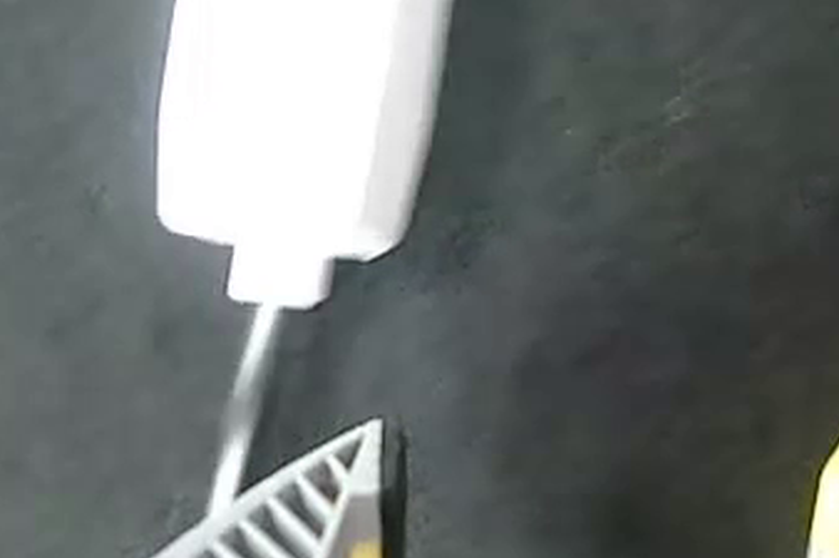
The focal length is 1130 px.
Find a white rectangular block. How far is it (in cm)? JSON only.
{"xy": [299, 35], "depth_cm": 14.1}
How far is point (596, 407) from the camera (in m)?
0.142
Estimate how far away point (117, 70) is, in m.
0.172
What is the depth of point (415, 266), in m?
0.152
